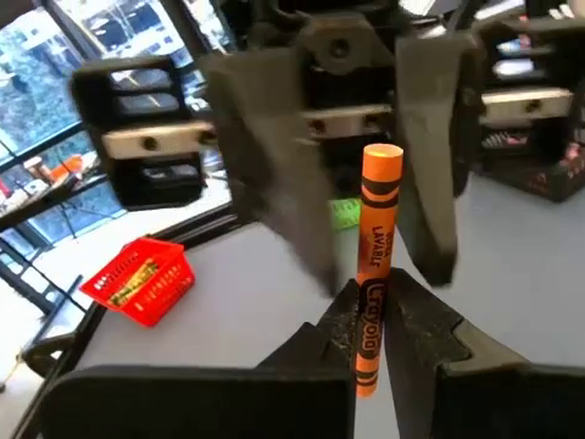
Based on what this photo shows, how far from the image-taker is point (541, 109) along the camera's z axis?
143mm

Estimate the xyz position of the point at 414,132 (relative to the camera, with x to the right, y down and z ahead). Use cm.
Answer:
(3.7, -2.6, 11.5)

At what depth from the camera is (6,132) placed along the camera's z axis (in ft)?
10.346

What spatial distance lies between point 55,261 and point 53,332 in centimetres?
104.1

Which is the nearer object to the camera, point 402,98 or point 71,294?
point 402,98

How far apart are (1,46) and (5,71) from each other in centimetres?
16.3

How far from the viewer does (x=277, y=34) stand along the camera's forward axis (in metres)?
0.152

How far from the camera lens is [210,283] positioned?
21.43 inches

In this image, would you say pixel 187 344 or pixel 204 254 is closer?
pixel 187 344

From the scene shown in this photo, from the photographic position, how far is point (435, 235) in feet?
0.353

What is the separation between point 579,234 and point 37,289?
10.641 ft

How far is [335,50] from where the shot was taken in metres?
0.140

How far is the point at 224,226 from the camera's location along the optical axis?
642 millimetres

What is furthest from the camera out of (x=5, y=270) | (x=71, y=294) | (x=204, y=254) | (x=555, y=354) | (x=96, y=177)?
(x=71, y=294)

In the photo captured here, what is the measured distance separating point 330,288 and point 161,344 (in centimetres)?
44.2

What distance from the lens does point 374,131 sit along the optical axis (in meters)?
0.145

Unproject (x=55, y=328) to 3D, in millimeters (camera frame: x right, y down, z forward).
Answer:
(-1520, 702, 2615)

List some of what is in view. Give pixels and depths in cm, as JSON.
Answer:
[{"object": "thin orange wax crayon", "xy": [371, 264], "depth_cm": 9.4}]
